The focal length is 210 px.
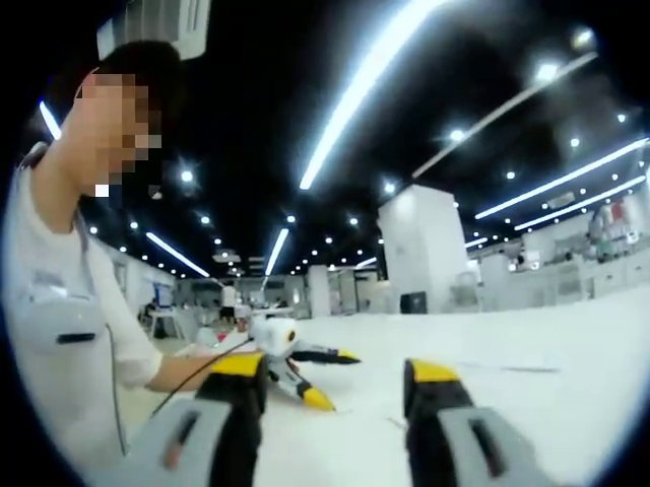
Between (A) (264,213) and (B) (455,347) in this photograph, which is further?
(A) (264,213)

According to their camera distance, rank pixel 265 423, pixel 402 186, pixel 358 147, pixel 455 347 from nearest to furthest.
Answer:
pixel 265 423
pixel 455 347
pixel 358 147
pixel 402 186

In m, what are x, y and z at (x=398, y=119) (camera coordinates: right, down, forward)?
(0.762, -1.675, 2.017)

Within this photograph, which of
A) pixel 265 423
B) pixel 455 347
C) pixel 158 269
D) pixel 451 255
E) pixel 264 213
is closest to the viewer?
pixel 265 423

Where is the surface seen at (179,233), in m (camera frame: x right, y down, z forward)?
(-3.428, -0.620, 3.818)

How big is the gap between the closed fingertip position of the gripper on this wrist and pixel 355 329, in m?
0.94

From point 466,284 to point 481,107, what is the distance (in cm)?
234.1

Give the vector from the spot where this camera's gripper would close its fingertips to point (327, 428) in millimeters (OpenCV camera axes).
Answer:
(-19, 156, 82)

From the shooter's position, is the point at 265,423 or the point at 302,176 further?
the point at 302,176

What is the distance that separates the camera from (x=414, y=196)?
2.96 metres

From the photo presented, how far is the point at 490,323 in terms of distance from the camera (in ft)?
1.96

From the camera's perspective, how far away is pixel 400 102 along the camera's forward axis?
5.833 feet

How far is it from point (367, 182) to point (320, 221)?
1476 mm

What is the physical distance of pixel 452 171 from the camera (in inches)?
115.84

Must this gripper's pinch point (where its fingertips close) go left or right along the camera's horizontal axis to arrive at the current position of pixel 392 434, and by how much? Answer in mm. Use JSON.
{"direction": "right", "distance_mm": 56}

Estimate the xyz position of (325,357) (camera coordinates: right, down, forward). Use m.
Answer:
(-0.016, 0.185, 0.382)

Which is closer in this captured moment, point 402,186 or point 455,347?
point 455,347

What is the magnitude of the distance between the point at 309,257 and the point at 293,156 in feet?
10.27

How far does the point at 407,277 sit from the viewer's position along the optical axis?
3.02m

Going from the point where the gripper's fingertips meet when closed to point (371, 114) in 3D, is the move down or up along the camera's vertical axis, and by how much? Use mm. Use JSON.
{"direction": "up", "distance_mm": 1714}

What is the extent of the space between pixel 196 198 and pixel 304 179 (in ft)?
6.19

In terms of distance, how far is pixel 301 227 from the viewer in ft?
15.11

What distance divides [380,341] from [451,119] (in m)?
2.73

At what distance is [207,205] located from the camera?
125.85 inches

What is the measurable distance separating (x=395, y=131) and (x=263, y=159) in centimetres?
174.4

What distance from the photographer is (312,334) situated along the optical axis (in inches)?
39.17

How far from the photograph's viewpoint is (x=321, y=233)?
5.00m
